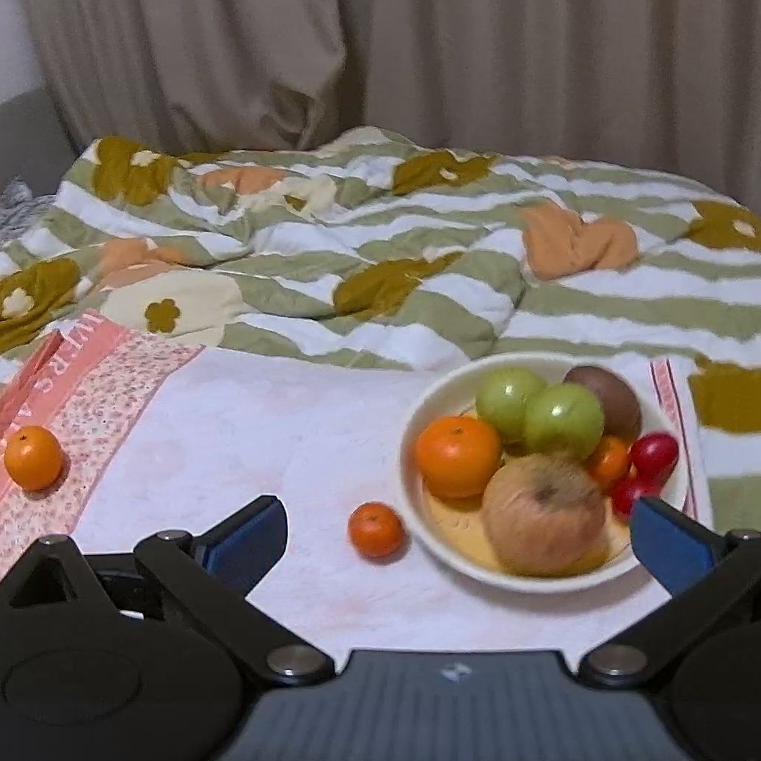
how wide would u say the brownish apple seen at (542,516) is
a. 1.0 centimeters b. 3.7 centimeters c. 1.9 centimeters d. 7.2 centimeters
d. 7.2 centimeters
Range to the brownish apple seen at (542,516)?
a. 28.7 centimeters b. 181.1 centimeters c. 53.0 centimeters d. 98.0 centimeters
a. 28.7 centimeters
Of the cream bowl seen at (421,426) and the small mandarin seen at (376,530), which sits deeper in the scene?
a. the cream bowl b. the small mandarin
a. the cream bowl
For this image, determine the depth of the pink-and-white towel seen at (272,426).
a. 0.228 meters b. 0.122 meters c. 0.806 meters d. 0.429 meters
d. 0.429 meters
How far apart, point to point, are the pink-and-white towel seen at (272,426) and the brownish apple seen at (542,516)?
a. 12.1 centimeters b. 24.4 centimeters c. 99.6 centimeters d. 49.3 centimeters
b. 24.4 centimeters
